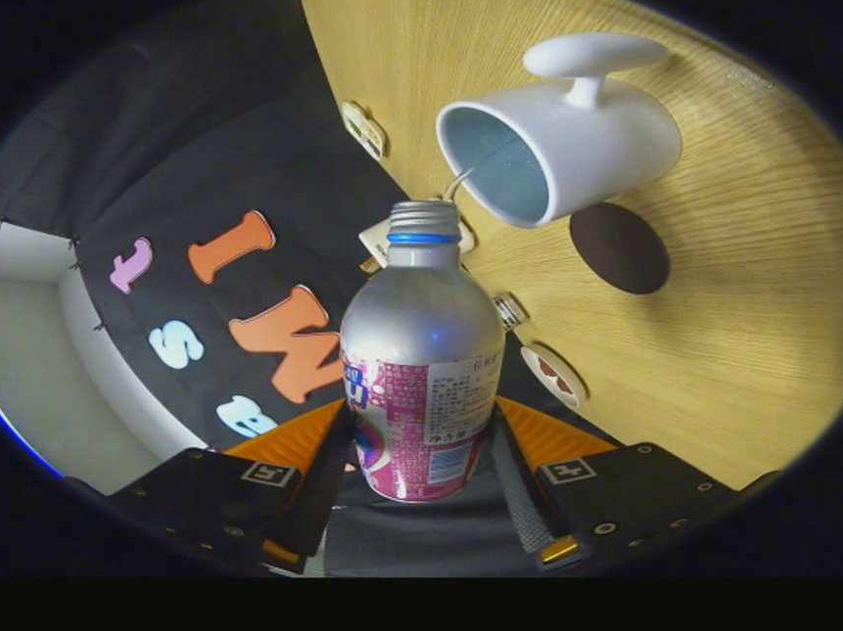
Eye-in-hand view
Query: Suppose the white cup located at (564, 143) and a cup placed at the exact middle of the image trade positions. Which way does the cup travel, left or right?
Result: right
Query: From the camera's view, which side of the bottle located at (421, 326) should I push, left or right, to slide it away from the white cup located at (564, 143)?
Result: right
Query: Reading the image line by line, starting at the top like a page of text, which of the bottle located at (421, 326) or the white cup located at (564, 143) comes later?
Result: the bottle
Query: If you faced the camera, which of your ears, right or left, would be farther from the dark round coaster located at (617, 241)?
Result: right
